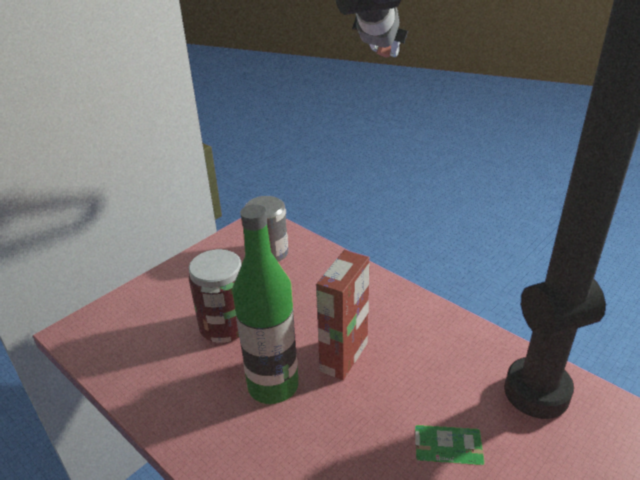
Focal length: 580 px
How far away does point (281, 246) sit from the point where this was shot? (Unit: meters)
1.066 metres
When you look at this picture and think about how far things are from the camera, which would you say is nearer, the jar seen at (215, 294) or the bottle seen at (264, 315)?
The bottle
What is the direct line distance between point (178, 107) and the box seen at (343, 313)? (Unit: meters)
0.684 metres
